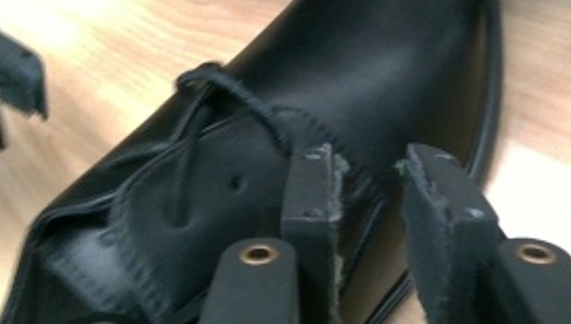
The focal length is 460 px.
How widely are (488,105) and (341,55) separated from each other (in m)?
0.066

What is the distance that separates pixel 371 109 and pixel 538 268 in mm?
78

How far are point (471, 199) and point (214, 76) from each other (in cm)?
7.1

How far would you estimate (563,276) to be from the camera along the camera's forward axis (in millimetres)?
62

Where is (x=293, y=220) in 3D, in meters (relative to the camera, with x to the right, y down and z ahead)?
(0.002, 0.010, 0.076)

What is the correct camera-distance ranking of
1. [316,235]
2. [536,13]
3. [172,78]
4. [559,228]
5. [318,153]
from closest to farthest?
[316,235]
[318,153]
[559,228]
[536,13]
[172,78]

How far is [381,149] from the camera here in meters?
0.131

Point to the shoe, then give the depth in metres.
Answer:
[394,24], 0.156 metres

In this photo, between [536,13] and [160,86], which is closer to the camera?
[536,13]

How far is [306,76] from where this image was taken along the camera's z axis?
0.138 m

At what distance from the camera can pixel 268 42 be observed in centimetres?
16.3

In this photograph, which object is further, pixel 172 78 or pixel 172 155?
pixel 172 78

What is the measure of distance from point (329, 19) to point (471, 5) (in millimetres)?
56

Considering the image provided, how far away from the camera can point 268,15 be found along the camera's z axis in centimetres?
26.6

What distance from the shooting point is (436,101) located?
15.1cm

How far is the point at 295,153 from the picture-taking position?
0.106 m

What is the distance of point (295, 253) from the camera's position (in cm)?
7.2

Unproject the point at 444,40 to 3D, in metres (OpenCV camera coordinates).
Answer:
(0.057, -0.043, 0.156)
